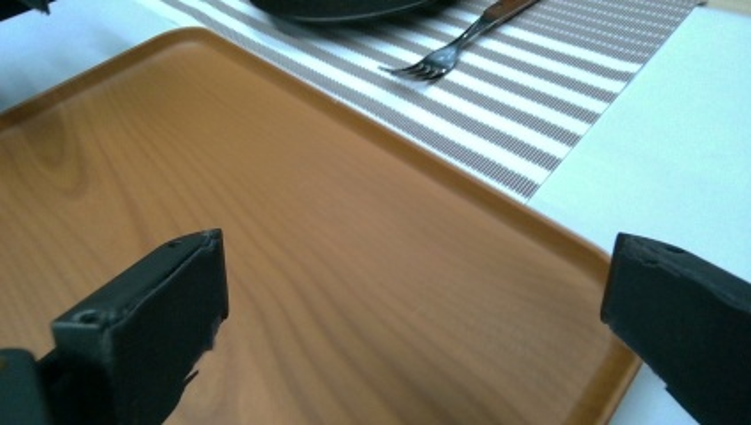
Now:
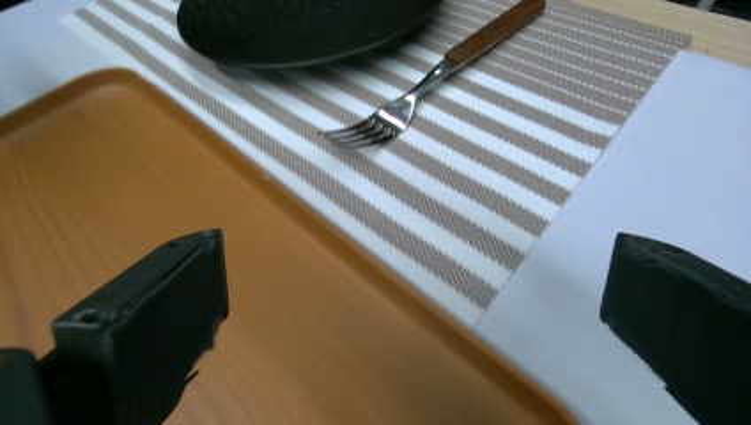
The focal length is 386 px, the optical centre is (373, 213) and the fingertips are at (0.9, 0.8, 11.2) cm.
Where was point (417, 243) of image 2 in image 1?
[467, 153]
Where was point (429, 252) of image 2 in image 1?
[478, 159]
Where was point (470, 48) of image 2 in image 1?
[505, 6]
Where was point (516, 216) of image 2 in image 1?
[552, 133]
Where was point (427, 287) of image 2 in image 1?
[480, 182]
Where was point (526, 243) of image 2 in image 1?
[562, 152]
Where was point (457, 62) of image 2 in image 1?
[494, 18]
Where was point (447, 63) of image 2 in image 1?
[484, 19]
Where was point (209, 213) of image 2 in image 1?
[285, 134]
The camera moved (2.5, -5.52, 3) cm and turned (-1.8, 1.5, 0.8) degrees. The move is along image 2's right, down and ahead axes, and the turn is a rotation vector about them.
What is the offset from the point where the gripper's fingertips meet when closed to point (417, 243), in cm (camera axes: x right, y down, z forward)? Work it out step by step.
In image 1: (467, 153)
Lens distortion: small
Without the rotation = (467, 153) rotated by (1.8, -1.5, -0.8) degrees = (456, 140)
Disparity in y = 140 - 243 = -103 px
Pixels from centre = 140 - 213 = -73 px
Depth = (focal length * move down - pixels from centre * move ahead) / disparity = (386 * (-5.52) - (-73) * 3) / (-103) = (-2130.72 - (-219)) / (-103) = -1911.72 / (-103) = 18.6 cm
Right of the camera = (x - centre x) * depth / focal length = (417 - 373) * 18.6 / 386 = 2.1 cm
Down from the camera = (y - centre y) * depth / focal length = (243 - 213) * 18.6 / 386 = 1.4 cm
Offset = (right, down, depth) - fingertips = (2.1, 1.4, 18.6) - (0.9, 0.8, 11.2) = (1.2, 0.6, 7.4) cm
Between the fingers? no
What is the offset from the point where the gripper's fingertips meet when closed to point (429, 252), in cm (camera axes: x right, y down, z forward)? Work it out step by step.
In image 1: (478, 159)
Lens distortion: small
Without the rotation = (478, 159) rotated by (1.8, -1.5, -0.8) degrees = (467, 146)
Disparity in y = 146 - 252 = -106 px
Pixels from centre = 146 - 213 = -67 px
Depth = (focal length * move down - pixels from centre * move ahead) / disparity = (386 * (-5.52) - (-67) * 3) / (-106) = (-2130.72 - (-201)) / (-106) = -1929.72 / (-106) = 18.2 cm
Right of the camera = (x - centre x) * depth / focal length = (429 - 373) * 18.2 / 386 = 2.6 cm
Down from the camera = (y - centre y) * depth / focal length = (252 - 213) * 18.2 / 386 = 1.8 cm
Offset = (right, down, depth) - fingertips = (2.6, 1.8, 18.2) - (0.9, 0.8, 11.2) = (1.7, 1.0, 7.0) cm
Between the fingers? no
